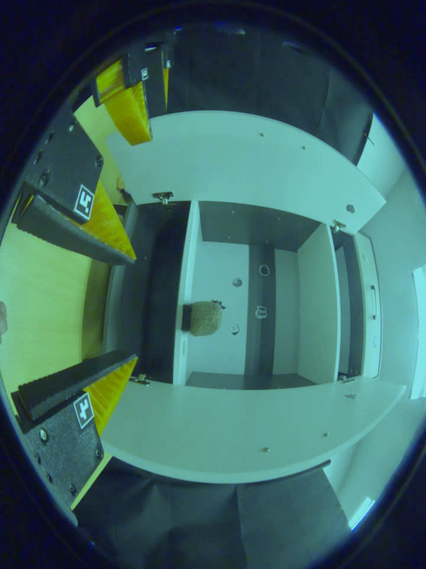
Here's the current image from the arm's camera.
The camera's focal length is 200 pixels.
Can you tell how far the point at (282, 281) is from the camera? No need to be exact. About 701 mm
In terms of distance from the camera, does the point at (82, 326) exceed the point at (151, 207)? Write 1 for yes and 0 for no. 0
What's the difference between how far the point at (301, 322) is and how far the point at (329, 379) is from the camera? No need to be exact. About 263 mm
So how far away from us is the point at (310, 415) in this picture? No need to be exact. About 198 mm
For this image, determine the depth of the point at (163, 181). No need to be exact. About 403 mm
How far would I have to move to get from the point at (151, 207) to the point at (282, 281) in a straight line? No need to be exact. About 587 mm
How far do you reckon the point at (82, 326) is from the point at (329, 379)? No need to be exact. About 770 mm
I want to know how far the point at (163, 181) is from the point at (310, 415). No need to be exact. About 577 mm
